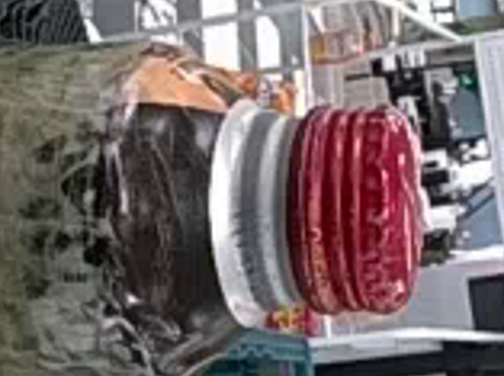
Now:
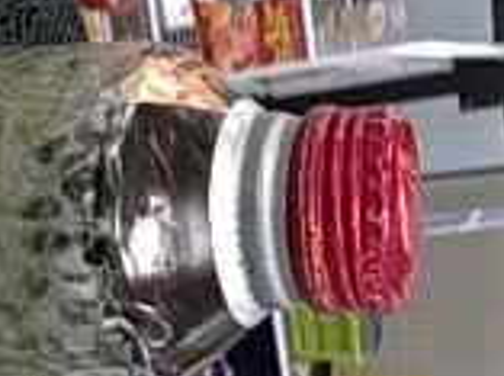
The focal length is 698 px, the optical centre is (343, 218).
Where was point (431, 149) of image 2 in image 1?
out of view
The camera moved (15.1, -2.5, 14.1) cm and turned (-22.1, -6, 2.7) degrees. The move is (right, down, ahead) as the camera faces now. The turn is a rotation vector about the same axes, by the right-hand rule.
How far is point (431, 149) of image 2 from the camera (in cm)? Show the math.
Match in image 1: out of view, so can't triangulate
Estimated depth ≈ 208.6 cm
